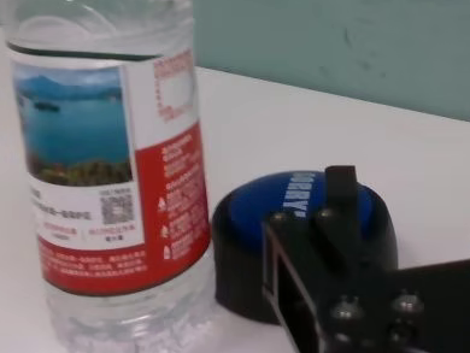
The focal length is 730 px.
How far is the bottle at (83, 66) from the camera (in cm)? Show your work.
Actual span: about 5.9 cm
Edge pixels: (13, 72), (193, 58)
Span in the image = sqrt((193 - 13)^2 + (72 - 58)^2) = 181 px
Distance from the camera = focal length * actual span / span in the image = 730 * 5.9 / 181 = 23.8 cm
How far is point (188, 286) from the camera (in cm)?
27.3
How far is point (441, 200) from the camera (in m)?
0.397
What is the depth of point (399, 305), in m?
0.110
